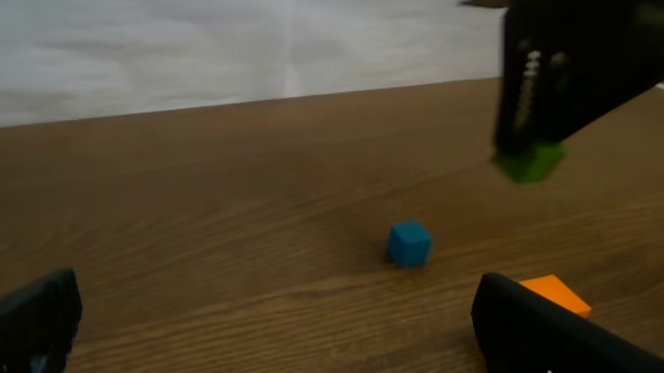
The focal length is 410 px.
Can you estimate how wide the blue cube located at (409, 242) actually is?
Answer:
Around 1.4 in, I'd say.
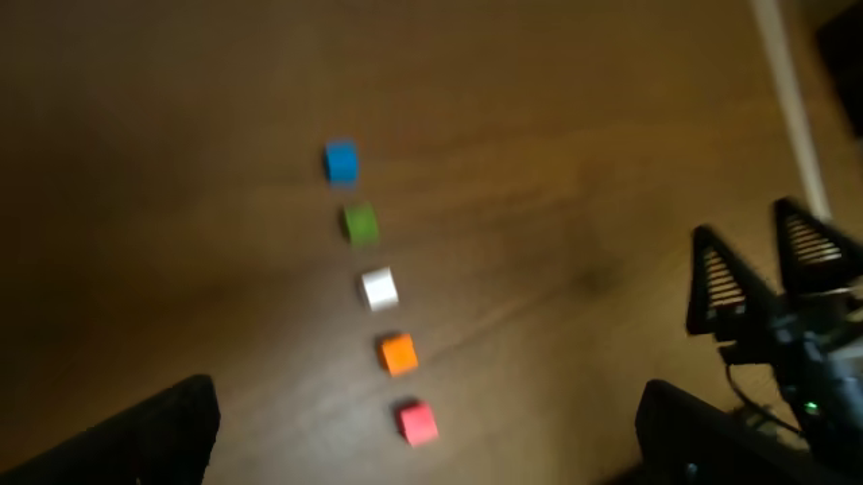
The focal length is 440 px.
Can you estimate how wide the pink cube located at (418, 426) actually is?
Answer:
Around 1.2 in, I'd say.
